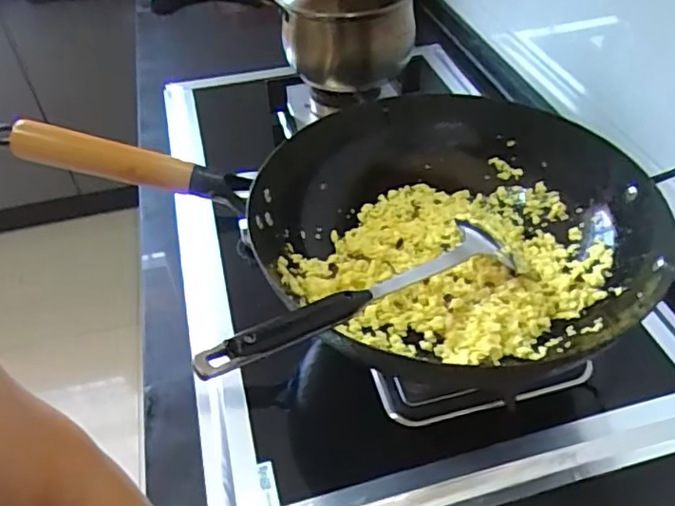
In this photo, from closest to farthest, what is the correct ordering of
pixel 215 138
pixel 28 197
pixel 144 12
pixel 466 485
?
pixel 466 485 < pixel 215 138 < pixel 144 12 < pixel 28 197

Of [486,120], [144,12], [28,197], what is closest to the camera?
[486,120]

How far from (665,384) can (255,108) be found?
657mm

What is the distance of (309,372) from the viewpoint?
683 millimetres

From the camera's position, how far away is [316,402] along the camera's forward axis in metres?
0.702

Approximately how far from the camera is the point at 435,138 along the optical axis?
23.23 inches

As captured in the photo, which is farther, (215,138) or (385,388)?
(215,138)

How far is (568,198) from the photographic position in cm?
57.7

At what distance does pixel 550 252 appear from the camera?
56.4 centimetres

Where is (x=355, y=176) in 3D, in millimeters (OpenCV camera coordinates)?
(18, -77, 594)

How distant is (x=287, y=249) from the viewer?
0.530 metres

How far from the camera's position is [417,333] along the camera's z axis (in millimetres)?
512

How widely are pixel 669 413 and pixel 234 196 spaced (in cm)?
42.8

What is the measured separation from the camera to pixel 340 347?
40.6 cm

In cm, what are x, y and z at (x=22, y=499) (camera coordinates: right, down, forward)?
(-14.6, 11.4, 27.8)

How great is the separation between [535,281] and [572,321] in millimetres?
46

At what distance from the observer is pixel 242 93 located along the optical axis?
901 millimetres

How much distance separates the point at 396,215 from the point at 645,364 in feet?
0.902

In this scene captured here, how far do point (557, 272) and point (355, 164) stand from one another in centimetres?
21.6

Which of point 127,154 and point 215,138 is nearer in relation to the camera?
point 127,154

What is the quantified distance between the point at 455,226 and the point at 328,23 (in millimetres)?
311

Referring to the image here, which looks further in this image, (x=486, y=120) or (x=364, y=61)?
(x=364, y=61)

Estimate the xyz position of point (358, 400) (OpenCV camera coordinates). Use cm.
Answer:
(2.5, 17.2, 69.1)
